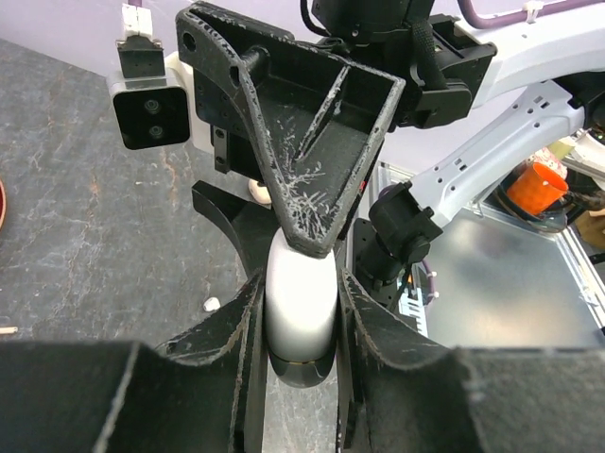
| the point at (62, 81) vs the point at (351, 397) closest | The point at (351, 397). |
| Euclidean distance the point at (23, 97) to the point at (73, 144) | 12.7 centimetres. |
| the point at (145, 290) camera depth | 42.6 centimetres. |
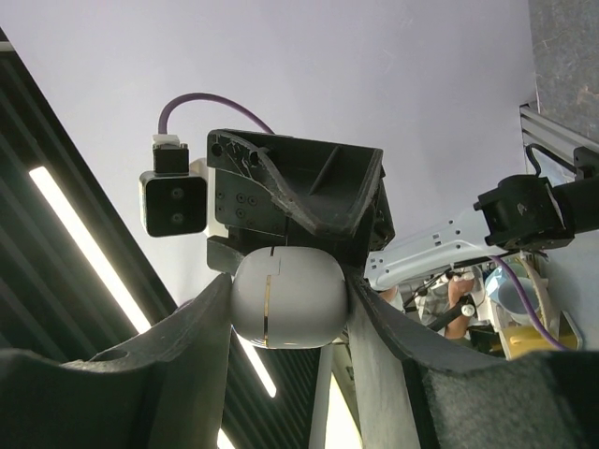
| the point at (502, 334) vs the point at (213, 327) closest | The point at (213, 327). |
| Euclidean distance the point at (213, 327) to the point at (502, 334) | 92.5 centimetres. |
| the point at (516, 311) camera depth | 75.5 centimetres. |
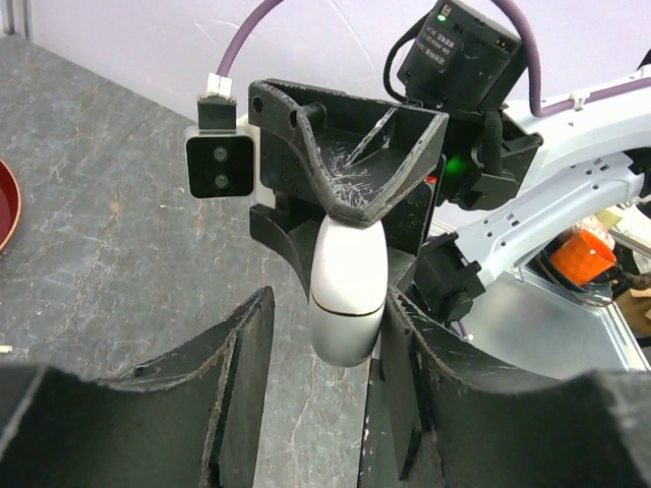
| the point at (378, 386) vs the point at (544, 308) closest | The point at (378, 386). |
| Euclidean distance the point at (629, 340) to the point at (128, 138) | 100.2 centimetres. |
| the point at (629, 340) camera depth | 80.5 centimetres. |
